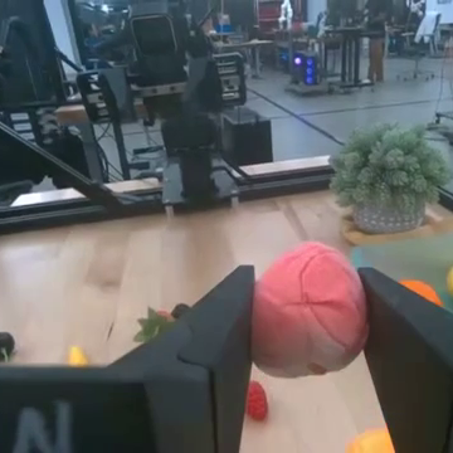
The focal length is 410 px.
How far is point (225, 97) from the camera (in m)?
0.47
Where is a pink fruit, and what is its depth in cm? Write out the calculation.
Position in the image: (307, 310)
Opposite edges: (303, 243), (312, 374)
Apparent size = √((312 − 303)² + (374 − 243)²) = 131 px
True size ≈ 3.1 cm
Distance from the camera = focal length × true size ÷ apparent size = 410 × 3.1 ÷ 131 = 9.7 cm
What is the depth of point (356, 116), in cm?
428.2
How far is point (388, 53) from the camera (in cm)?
537.0
